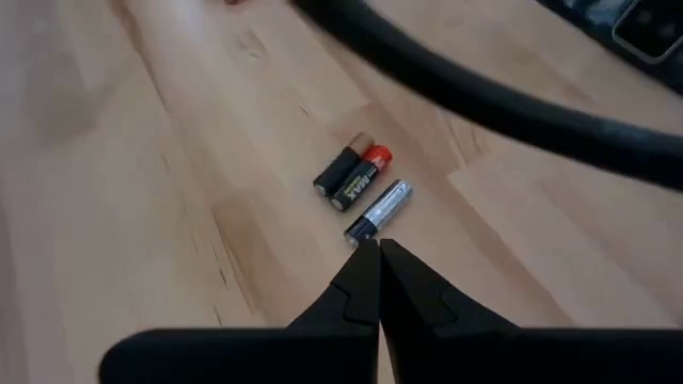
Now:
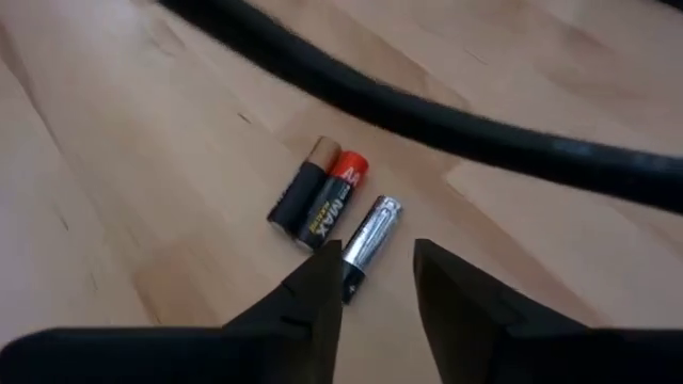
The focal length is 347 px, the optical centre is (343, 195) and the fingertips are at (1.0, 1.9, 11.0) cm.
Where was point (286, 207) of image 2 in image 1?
[328, 176]
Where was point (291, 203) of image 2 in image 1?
[332, 174]
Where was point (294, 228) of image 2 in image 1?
[331, 191]
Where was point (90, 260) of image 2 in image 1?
[183, 194]
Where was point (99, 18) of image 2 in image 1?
[204, 23]
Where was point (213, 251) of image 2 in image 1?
[272, 199]
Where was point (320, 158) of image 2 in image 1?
[358, 146]
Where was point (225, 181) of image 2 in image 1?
[285, 153]
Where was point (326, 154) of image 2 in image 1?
[362, 144]
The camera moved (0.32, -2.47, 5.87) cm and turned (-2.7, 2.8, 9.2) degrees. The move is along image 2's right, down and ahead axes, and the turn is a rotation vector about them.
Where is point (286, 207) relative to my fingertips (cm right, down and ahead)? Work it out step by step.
In image 1: (328, 176)
Lens distortion: small
Without the rotation = (328, 176) rotated by (2.7, -2.8, -9.2) degrees = (307, 164)
Disparity in y = 164 - 207 = -43 px
Pixels from centre = 164 - 195 = -31 px
Depth = (focal length × move down - pixels from centre × move ahead) / disparity = (347 × (-2.47) - (-31) × 5.87) / (-43) = (-857.09 - (-181.97)) / (-43) = -675.12 / (-43) = 15.7 cm
Right of the camera = (x - centre x) × depth / focal length = (286 - 343) × 15.7 / 347 = -2.6 cm
Down from the camera = (y - centre y) × depth / focal length = (207 - 195) × 15.7 / 347 = 0.5 cm
From the fingertips = (right, down, depth) - fingertips = (-2.6, 0.5, 15.7) - (1.0, 1.9, 11.0) = (-3.6, -1.4, 4.7) cm
Between the fingers? no
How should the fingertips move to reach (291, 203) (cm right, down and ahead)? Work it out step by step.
In image 1: (332, 174)
Lens distortion: small
Without the rotation = (332, 174) rotated by (2.7, -2.8, -9.2) degrees = (310, 161)
Disparity in y = 161 - 203 = -42 px
Pixels from centre = 161 - 195 = -34 px
Depth = (focal length × move down - pixels from centre × move ahead) / disparity = (347 × (-2.47) - (-34) × 5.87) / (-42) = (-857.09 - (-199.58)) / (-42) = -657.51 / (-42) = 15.7 cm
Right of the camera = (x - centre x) × depth / focal length = (291 - 343) × 15.7 / 347 = -2.4 cm
Down from the camera = (y - centre y) × depth / focal length = (203 - 195) × 15.7 / 347 = 0.4 cm
From the fingertips = (right, down, depth) - fingertips = (-2.4, 0.4, 15.7) - (1.0, 1.9, 11.0) = (-3.4, -1.5, 4.7) cm
Between the fingers? no
